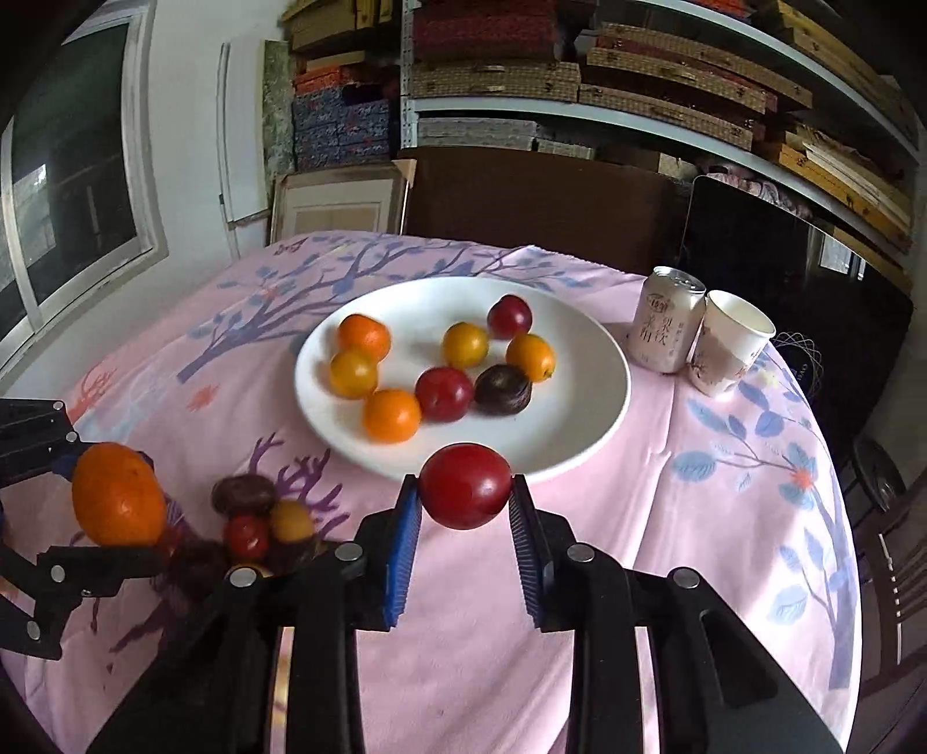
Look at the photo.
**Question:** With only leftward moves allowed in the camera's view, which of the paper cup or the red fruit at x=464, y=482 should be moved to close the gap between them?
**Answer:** the paper cup

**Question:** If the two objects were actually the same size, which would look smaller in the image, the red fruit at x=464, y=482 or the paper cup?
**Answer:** the paper cup

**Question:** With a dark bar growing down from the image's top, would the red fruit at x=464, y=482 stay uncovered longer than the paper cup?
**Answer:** yes

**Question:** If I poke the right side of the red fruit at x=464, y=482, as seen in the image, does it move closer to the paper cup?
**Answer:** no

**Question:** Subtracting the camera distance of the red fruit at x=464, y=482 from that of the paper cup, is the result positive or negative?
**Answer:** positive

